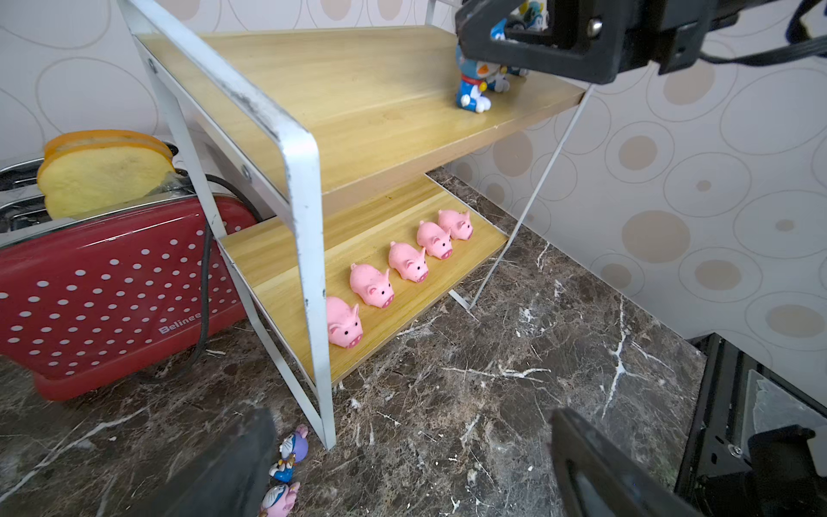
[request] Can you confirm whether the gripper is to the right of the blue figurine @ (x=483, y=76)? Return a boolean.
[reply] False
[request] Judging by the picture, is the gripper right of the red polka-dot toaster or left of it?
[reply] Right.
[request] Thinking about the red polka-dot toaster, would the blue figurine need to go farther away from the camera or closer to the camera to end up in the same spot?
[reply] Farther.
[request] Retreating from the blue figurine: gripper down or up in the image?
[reply] Down.
